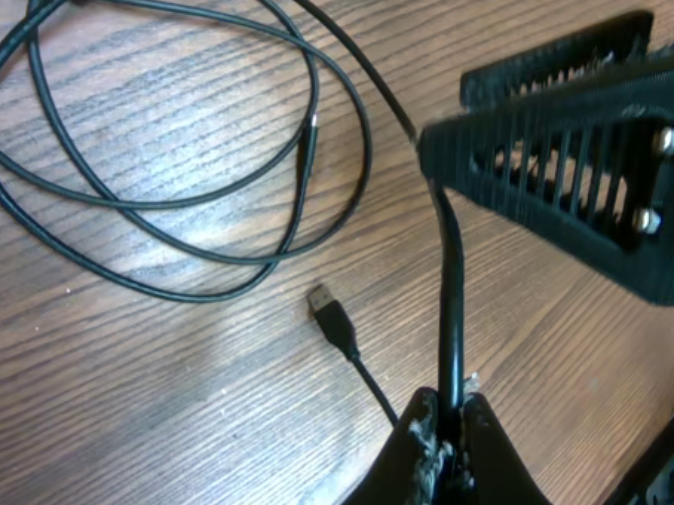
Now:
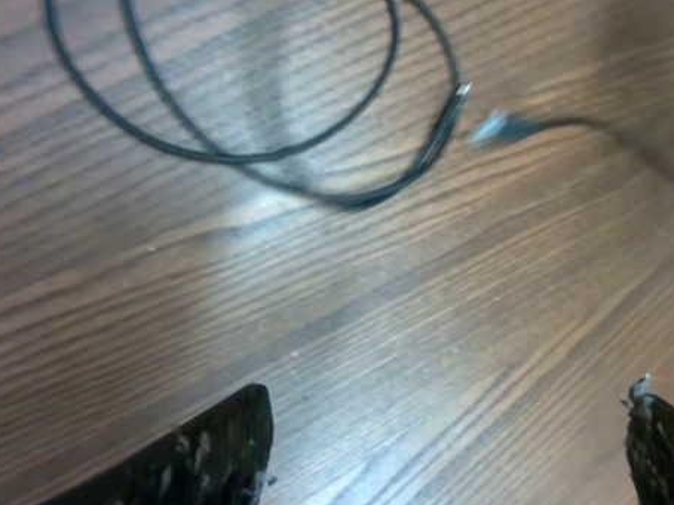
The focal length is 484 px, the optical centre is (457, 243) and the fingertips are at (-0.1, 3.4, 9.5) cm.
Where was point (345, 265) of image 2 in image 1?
[275, 298]
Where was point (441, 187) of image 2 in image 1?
[368, 221]
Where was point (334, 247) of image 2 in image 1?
[264, 281]
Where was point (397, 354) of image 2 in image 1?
[328, 384]
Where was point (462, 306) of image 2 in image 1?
[392, 334]
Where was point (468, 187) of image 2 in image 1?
[394, 221]
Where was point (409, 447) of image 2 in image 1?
[343, 478]
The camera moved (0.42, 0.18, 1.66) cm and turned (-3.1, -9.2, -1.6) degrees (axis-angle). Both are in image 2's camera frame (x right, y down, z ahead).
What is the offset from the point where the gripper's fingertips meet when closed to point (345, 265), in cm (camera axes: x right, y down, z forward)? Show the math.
In image 1: (275, 298)
Lens distortion: small
Corrected for the turn = (275, 298) rotated by (3.1, 9.2, 1.6) degrees = (359, 266)
Shift in x = 359 − 345 = 14 px
Pixels from centre = 359 − 457 = -98 px
Depth = (focal length × move right − pixels from centre × move ahead) ÷ shift = (484 × 0.42 − (-98) × 1.66) ÷ 14 = (203.28 − (-162.68)) ÷ 14 = 365.96 ÷ 14 = 26.1 cm
Right of the camera = (x − centre x) × depth ÷ focal length = (345 − 457) × 26.1 ÷ 484 = -6.0 cm
Down from the camera = (y − centre y) × depth ÷ focal length = (265 − 243) × 26.1 ÷ 484 = 1.2 cm
Offset = (right, down, depth) − fingertips = (-6.0, 1.2, 26.1) − (-0.1, 3.4, 9.5) = (-5.9, -2.2, 16.6) cm
Between the fingers? no
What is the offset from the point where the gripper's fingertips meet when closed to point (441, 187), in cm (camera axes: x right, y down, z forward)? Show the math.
In image 1: (368, 221)
Lens distortion: small
Corrected for the turn = (368, 221) rotated by (3.1, 9.2, 1.6) degrees = (448, 194)
Shift in x = 448 − 441 = 7 px, too small to triangulate
Depth ≈ 29.4 cm
Right of the camera = (x − centre x) × depth ÷ focal length = (441 − 457) × 29.4 ÷ 484 = -1.0 cm
Down from the camera = (y − centre y) × depth ÷ focal length = (187 − 243) × 29.4 ÷ 484 = -3.4 cm
Offset = (right, down, depth) − fingertips = (-1.0, -3.4, 29.4) − (-0.1, 3.4, 9.5) = (-0.9, -6.8, 19.9) cm
Between the fingers? no
